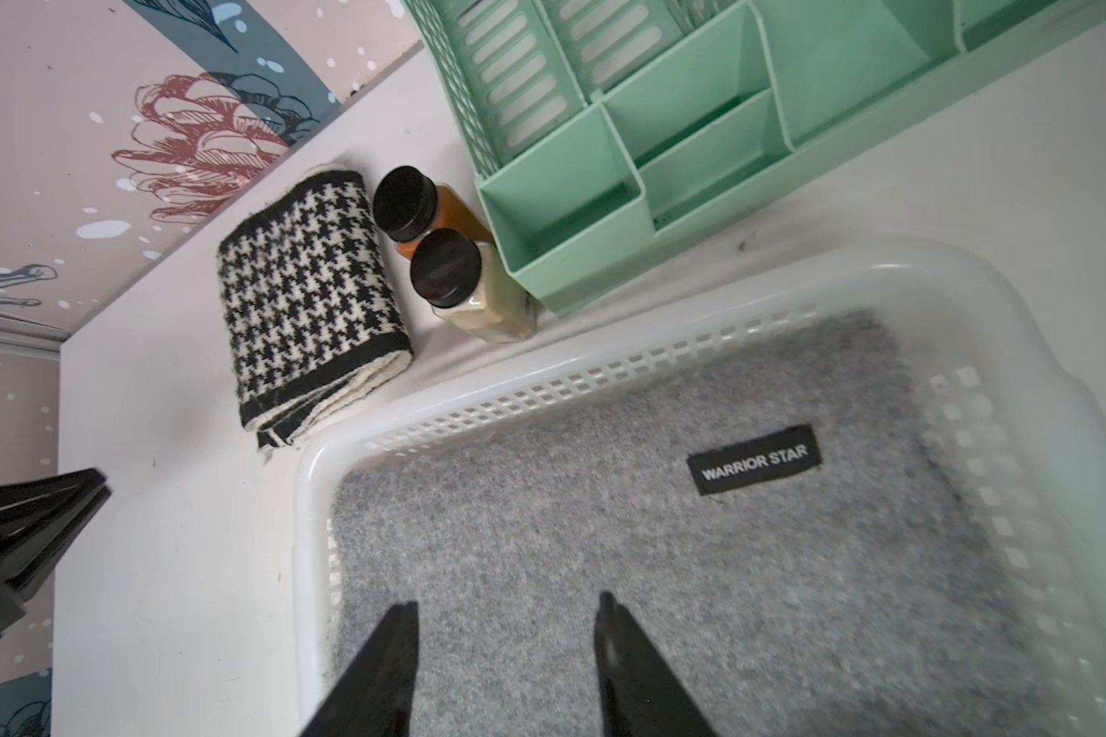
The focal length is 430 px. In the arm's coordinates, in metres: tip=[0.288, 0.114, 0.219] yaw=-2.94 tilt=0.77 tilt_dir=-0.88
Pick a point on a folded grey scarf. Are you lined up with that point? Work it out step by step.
Folded grey scarf: at (617, 531)
Where the gripper would land if it went straight down: (614, 544)
Gap right in the image ≈ 0.001 m
Gap up in the image ≈ 0.005 m
Image right, in the arm's axes = (cos(yaw), sin(yaw)) = (cos(-2.94), sin(-2.94)) = (-0.980, -0.200)
Image up, in the arm's axes = (-sin(yaw), cos(yaw)) = (0.200, -0.980)
Move = gap right × image right + gap up × image up = 0.001 × (-0.980, -0.200) + 0.005 × (0.200, -0.980) = (0.000, -0.005) m
New position = tip + move = (0.288, 0.114) + (0.000, -0.005) = (0.288, 0.109) m
Length of the move = √(0.000² + (-0.005)²) = 0.005 m
Lined up (within 0.02 m)? 0.005 < 0.02, so yes
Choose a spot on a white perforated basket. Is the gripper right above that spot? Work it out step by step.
White perforated basket: at (312, 531)
Where the gripper would land if it went straight down: (614, 544)
Gap right in the image ≈ -0.179 m
Gap up in the image ≈ -0.002 m
Image right, in the arm's axes = (cos(yaw), sin(yaw)) = (cos(-2.94), sin(-2.94)) = (-0.980, -0.200)
Image up, in the arm's axes = (-sin(yaw), cos(yaw)) = (0.200, -0.980)
Move = gap right × image right + gap up × image up = -0.179 × (-0.980, -0.200) + (-0.002) × (0.200, -0.980) = (0.175, 0.038) m
New position = tip + move = (0.288, 0.114) + (0.175, 0.038) = (0.463, 0.152) m
Length of the move = √(0.175² + 0.038²) = 0.179 m
Lined up (within 0.02 m)? 0.179 ≥ 0.02, so no
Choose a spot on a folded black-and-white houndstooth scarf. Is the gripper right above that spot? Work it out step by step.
Folded black-and-white houndstooth scarf: at (312, 293)
Where the gripper would land if it went straight down: (614, 544)
Gap right in the image ≈ -0.259 m
Gap up in the image ≈ 0.175 m
Image right, in the arm's axes = (cos(yaw), sin(yaw)) = (cos(-2.94), sin(-2.94)) = (-0.980, -0.200)
Image up, in the arm's axes = (-sin(yaw), cos(yaw)) = (0.200, -0.980)
Move = gap right × image right + gap up × image up = -0.259 × (-0.980, -0.200) + 0.175 × (0.200, -0.980) = (0.289, -0.120) m
New position = tip + move = (0.288, 0.114) + (0.289, -0.120) = (0.577, -0.006) m
Length of the move = √(0.289² + (-0.120)²) = 0.313 m
Lined up (within 0.02 m)? 0.313 ≥ 0.02, so no
